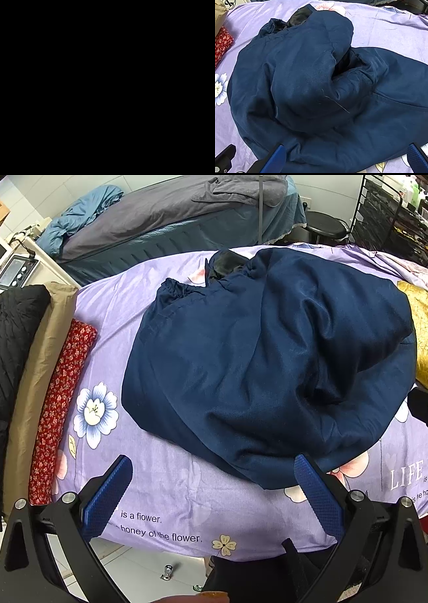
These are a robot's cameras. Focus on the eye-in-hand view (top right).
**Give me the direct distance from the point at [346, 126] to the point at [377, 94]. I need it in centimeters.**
7.6

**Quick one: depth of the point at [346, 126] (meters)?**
0.243

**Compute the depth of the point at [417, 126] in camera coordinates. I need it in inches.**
9.0

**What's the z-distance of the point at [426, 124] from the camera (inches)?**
9.1

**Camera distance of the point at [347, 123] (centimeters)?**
24.2

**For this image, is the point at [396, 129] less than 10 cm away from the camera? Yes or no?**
no

